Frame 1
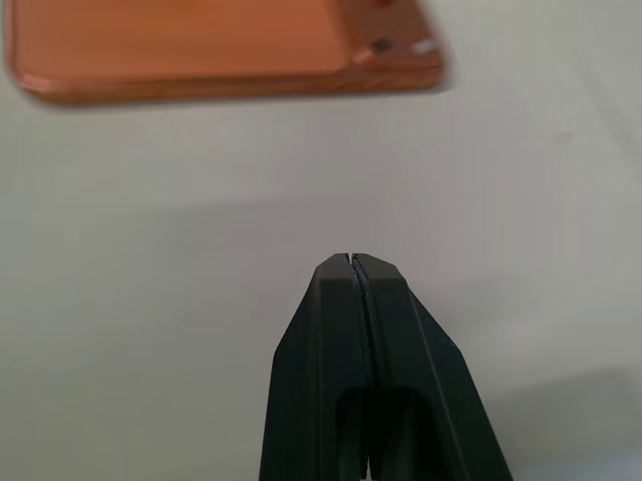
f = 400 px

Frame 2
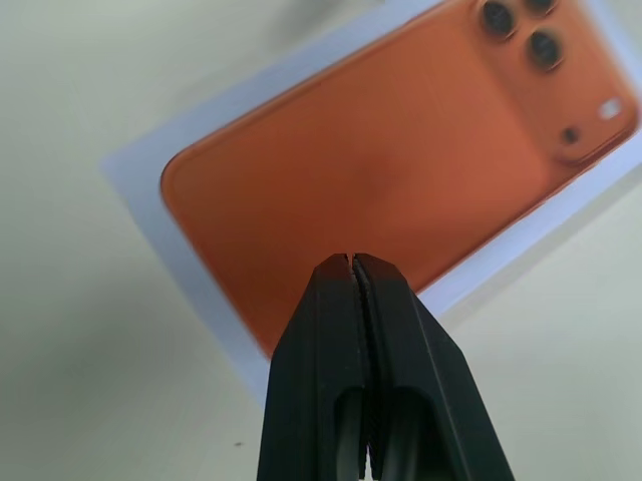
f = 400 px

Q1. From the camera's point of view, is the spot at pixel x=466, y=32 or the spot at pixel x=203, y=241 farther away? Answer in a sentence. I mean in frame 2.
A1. Between the spot at pixel x=466, y=32 and the spot at pixel x=203, y=241, the one that lies farther from the camera is the spot at pixel x=466, y=32.

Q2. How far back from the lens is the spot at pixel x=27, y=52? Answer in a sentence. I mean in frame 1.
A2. Relative to the camera, the spot at pixel x=27, y=52 sits at a depth of 0.132 meters.

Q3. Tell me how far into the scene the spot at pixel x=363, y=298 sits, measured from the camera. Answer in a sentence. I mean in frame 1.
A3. From the lens, the spot at pixel x=363, y=298 is about 0.073 meters away.

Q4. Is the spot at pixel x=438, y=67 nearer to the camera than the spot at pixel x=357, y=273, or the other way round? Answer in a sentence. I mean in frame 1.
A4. Of the spot at pixel x=438, y=67 and the spot at pixel x=357, y=273, the one nearer the lens is the spot at pixel x=357, y=273.

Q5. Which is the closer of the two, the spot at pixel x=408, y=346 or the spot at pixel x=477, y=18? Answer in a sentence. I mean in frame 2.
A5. Between the spot at pixel x=408, y=346 and the spot at pixel x=477, y=18, the one more in the foreground is the spot at pixel x=408, y=346.

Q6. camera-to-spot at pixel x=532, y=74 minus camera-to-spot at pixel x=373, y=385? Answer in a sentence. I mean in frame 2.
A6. The depth offset of the spot at pixel x=532, y=74 relative to the spot at pixel x=373, y=385 is 0.071 meters.

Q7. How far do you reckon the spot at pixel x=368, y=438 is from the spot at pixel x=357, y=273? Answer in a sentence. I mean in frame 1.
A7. distance from the spot at pixel x=368, y=438 to the spot at pixel x=357, y=273 is roughly 0.031 meters

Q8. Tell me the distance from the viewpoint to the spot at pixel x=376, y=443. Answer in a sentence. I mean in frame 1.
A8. The spot at pixel x=376, y=443 appears at a camera distance of 0.063 meters.

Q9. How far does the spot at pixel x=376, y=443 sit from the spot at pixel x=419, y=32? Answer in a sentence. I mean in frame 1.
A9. Taking depth into account, the spot at pixel x=419, y=32 and the spot at pixel x=376, y=443 are 0.182 meters apart.

